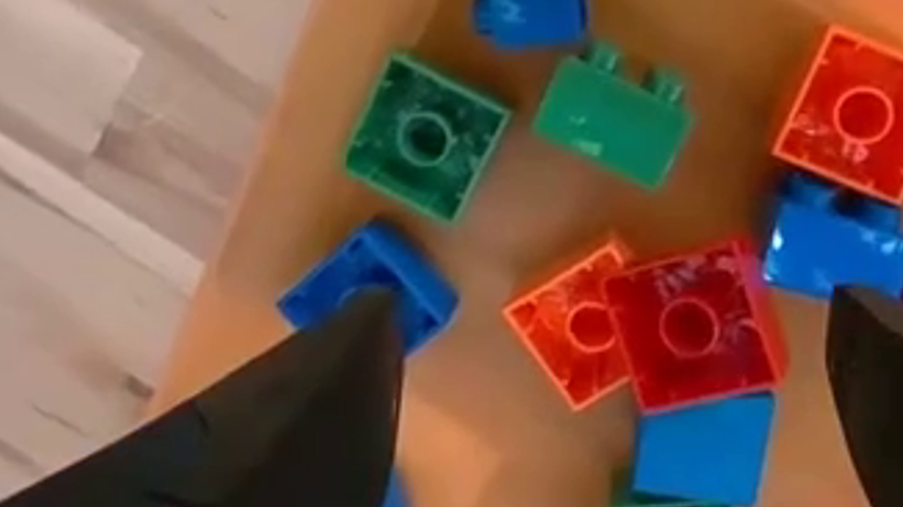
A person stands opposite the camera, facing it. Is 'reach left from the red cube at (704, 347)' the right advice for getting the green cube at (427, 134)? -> no
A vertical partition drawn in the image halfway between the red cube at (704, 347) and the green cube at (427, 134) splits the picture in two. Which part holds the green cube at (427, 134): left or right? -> left
